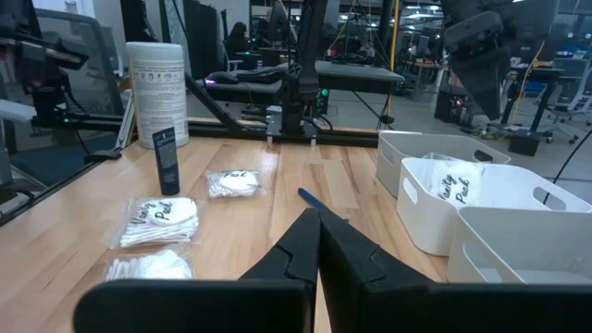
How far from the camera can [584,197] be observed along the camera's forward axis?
2.548 metres

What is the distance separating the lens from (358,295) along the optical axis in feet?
0.197

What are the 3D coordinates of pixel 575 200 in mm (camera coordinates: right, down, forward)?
(340, 38, 356)

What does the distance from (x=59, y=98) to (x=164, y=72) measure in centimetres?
33.6

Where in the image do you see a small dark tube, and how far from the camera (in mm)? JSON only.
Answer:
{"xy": [167, 161], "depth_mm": 444}

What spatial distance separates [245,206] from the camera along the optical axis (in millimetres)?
445

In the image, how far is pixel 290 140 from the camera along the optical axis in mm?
735

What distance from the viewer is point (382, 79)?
1.042 metres

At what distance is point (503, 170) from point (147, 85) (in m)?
0.639

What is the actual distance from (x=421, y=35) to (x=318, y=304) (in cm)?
508.2

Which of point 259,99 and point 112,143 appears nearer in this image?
point 112,143

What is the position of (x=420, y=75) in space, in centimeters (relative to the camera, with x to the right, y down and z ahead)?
(206.0, -151.3, 483.0)

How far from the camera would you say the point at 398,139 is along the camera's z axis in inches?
22.55

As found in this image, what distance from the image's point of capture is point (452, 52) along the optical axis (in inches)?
13.65

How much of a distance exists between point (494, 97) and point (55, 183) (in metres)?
0.641

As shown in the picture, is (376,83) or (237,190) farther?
(376,83)

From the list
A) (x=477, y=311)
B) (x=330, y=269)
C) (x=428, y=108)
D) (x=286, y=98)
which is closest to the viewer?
(x=477, y=311)

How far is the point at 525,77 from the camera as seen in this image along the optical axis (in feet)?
11.346
